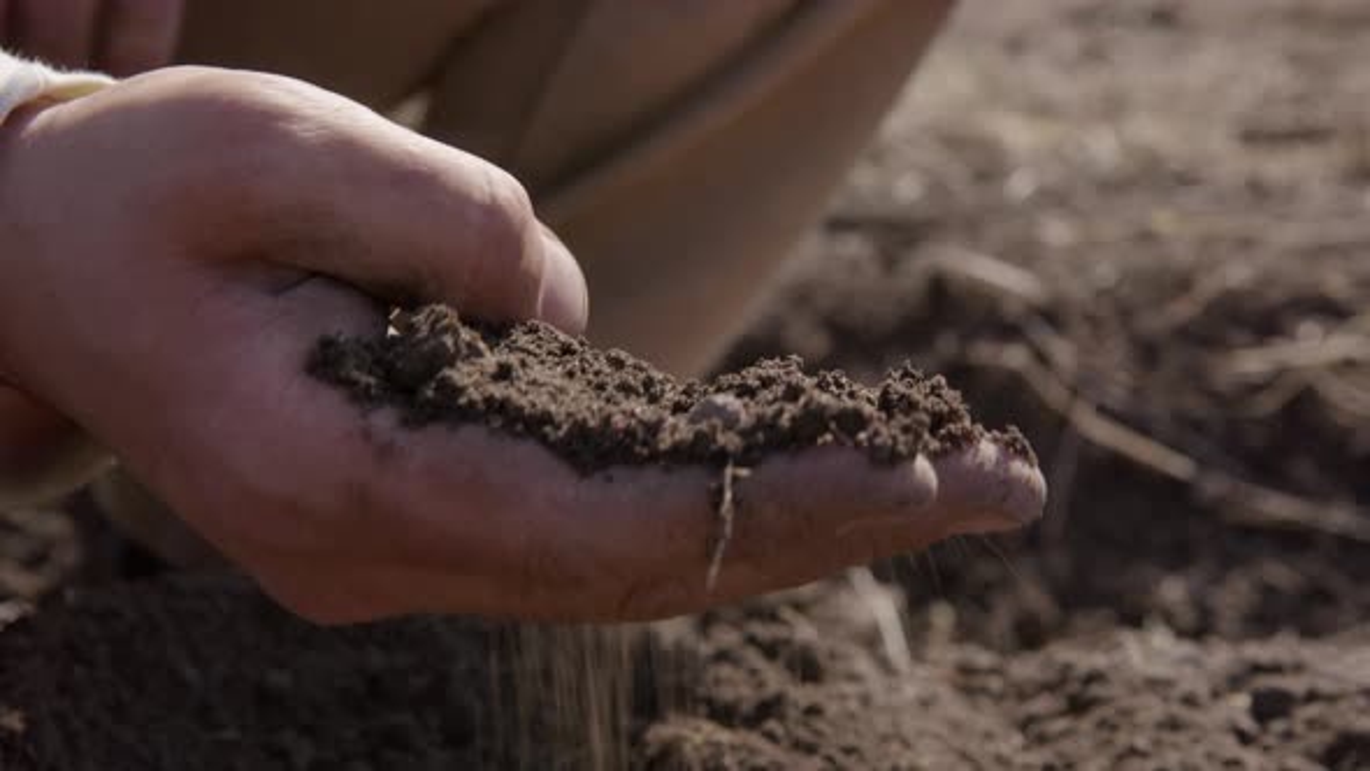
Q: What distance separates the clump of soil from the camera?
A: 42.0 cm.
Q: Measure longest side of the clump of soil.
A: 11.5 cm.
